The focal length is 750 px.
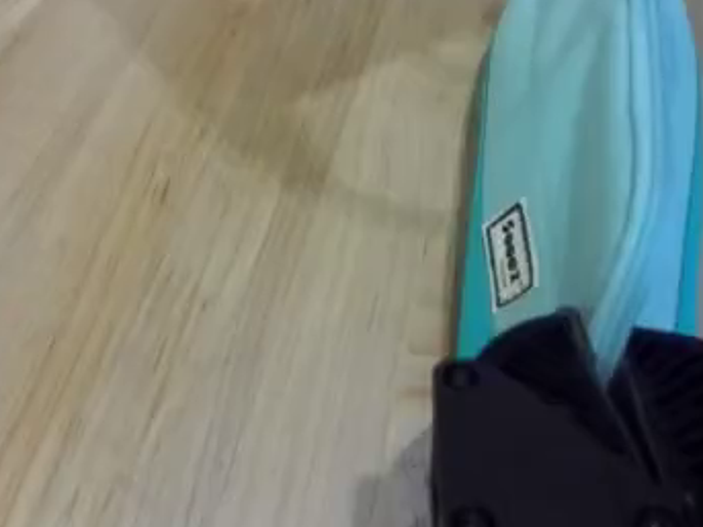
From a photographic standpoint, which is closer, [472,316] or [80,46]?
[472,316]

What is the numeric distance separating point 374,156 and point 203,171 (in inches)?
2.61

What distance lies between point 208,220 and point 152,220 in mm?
19

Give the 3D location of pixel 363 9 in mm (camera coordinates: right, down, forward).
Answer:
(6, -117, 346)

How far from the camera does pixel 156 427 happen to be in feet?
0.79

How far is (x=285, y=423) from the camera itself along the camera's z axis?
0.24m

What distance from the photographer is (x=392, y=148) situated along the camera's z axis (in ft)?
1.00

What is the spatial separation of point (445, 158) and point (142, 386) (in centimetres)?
14.6

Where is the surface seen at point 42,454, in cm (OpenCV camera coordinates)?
(-9.2, 5.7, 23.5)

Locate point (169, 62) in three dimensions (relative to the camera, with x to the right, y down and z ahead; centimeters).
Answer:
(-7.5, -8.3, 31.9)

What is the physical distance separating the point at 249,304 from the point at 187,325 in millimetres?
21

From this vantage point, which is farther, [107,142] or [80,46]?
[80,46]

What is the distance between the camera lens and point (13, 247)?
0.27 meters

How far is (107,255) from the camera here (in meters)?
0.27

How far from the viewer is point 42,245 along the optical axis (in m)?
0.27

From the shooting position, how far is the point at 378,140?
1.008 ft

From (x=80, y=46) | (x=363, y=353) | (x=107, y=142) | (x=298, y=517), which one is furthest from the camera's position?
(x=80, y=46)

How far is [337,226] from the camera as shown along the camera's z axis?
284 mm

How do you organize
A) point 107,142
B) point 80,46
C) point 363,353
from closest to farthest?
point 363,353, point 107,142, point 80,46

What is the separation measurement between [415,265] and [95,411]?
0.12 metres

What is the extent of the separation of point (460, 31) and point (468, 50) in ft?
0.04

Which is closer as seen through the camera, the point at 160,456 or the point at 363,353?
the point at 160,456

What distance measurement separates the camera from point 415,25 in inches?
13.54
